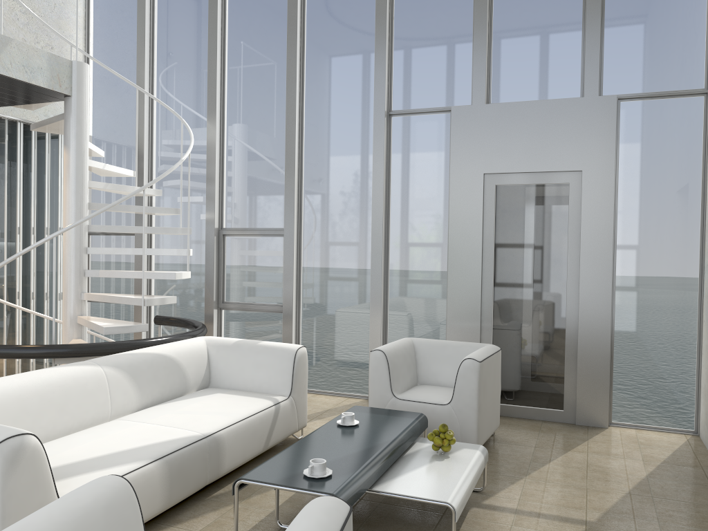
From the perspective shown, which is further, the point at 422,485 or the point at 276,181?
the point at 276,181

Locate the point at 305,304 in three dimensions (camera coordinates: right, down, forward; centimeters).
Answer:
(-48, 39, 609)

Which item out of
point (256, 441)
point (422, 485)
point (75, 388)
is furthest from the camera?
point (256, 441)

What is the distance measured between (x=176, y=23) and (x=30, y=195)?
7.86 ft

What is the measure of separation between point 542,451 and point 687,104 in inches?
116

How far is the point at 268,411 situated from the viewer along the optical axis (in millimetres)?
4038

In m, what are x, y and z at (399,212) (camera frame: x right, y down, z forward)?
(0.42, -0.49, 5.73)

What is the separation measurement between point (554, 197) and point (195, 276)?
3726mm

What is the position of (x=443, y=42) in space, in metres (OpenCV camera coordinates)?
(0.81, -2.02, 5.55)

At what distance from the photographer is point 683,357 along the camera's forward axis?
4885 mm

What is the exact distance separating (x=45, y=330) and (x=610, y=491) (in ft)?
18.9

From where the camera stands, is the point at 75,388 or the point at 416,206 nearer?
the point at 75,388

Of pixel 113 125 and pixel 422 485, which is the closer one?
pixel 422 485

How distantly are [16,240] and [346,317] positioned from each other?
3.50 meters

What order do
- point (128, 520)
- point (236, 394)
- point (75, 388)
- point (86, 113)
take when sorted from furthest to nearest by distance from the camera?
point (86, 113) → point (236, 394) → point (75, 388) → point (128, 520)

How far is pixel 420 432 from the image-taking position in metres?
3.68

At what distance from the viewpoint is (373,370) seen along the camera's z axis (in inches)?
174

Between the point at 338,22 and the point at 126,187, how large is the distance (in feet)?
8.49

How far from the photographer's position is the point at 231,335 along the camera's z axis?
6400mm

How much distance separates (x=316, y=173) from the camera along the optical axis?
6026 millimetres

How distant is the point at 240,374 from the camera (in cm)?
451

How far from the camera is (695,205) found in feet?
15.9

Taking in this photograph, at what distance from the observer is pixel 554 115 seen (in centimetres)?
511
